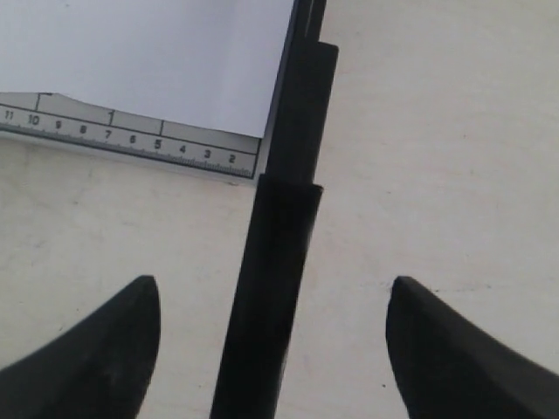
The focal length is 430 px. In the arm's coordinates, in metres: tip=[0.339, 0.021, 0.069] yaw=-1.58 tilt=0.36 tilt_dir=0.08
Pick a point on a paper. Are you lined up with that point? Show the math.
Paper: at (185, 61)
Going straight down, the gripper lands at: (275, 303)
Gap right in the image: about -0.039 m
Gap up in the image: about 0.084 m
Image right, in the arm's axes = (cos(yaw), sin(yaw)) = (cos(-1.58), sin(-1.58)) = (-0.009, -1.000)
Image up, in the arm's axes = (-sin(yaw), cos(yaw)) = (1.000, -0.009)
Move = gap right * image right + gap up * image up = -0.039 * (-0.009, -1.000) + 0.084 * (1.000, -0.009) = (0.084, 0.038) m
Goal = tip + move = (0.339, 0.021) + (0.084, 0.038) = (0.423, 0.059) m
Length of the move = sqrt(0.084^2 + 0.038^2) = 0.092 m
Lined up (within 0.02 m)? 0.092 >= 0.02, so no
